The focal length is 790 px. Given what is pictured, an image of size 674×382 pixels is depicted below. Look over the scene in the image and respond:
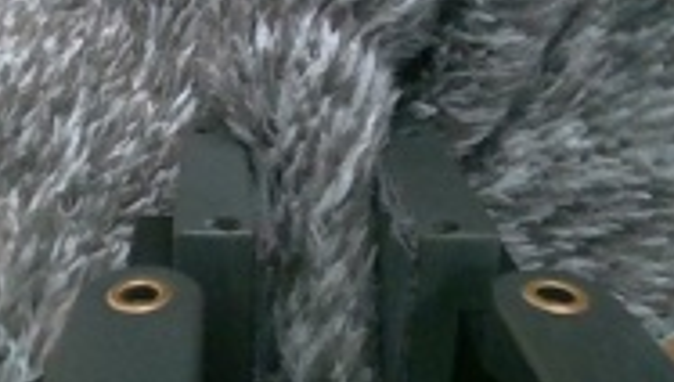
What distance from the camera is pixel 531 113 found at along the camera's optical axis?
0.106 metres

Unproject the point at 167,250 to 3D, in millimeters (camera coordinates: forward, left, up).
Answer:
(90, 20, -7)

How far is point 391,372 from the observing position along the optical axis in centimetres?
8.9

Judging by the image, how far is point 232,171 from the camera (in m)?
0.092

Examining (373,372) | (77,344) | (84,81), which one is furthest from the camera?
(84,81)

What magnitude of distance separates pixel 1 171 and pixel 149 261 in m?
0.039

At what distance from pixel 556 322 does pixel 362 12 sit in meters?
0.042

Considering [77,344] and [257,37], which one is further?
[257,37]

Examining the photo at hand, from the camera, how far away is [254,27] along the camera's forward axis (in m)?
0.095

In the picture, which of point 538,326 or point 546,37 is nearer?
point 538,326

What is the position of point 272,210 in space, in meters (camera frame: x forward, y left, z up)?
(0.094, 0.008, -0.002)

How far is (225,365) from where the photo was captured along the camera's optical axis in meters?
0.085

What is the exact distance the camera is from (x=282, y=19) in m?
0.094

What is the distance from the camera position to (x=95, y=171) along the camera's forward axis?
110 mm

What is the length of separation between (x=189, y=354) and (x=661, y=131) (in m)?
0.070

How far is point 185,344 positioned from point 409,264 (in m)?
0.027

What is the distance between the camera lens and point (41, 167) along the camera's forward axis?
0.111 meters

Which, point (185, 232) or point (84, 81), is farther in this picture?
point (84, 81)

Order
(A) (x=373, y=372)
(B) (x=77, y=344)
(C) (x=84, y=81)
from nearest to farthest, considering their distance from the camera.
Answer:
(B) (x=77, y=344) < (A) (x=373, y=372) < (C) (x=84, y=81)

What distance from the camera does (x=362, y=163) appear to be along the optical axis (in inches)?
3.73

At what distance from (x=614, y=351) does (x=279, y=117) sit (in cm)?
4.5

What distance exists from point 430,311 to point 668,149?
0.140 ft

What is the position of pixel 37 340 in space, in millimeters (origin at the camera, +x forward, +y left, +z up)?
(99, 40, -20)
